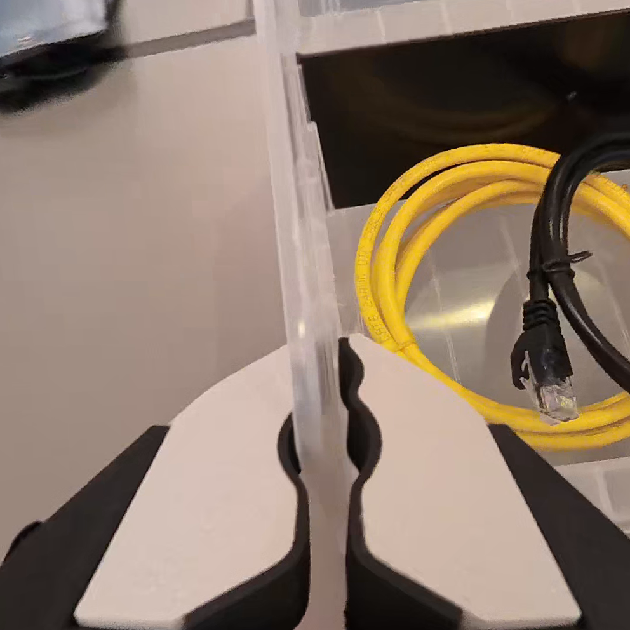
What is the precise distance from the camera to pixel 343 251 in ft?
0.80

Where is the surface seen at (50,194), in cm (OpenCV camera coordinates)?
(-18.3, -7.9, 37.9)

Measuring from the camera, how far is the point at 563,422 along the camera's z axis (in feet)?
0.52

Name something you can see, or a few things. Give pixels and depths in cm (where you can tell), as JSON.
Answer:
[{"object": "grey table", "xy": [3, 245], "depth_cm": 35.4}, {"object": "silver pouch", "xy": [43, 27], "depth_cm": 45.1}, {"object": "coiled yellow cord", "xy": [392, 272]}, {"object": "black switch", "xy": [584, 87], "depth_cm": 19.5}]

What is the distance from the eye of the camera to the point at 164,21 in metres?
0.50

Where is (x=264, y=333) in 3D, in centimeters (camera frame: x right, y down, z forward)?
(-2.6, 1.2, 27.2)

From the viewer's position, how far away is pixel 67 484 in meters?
0.24

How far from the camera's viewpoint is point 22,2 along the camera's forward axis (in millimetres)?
497

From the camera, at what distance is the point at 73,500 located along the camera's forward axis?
0.255 ft

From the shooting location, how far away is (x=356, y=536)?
0.07 m

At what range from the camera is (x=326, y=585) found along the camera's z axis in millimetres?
191
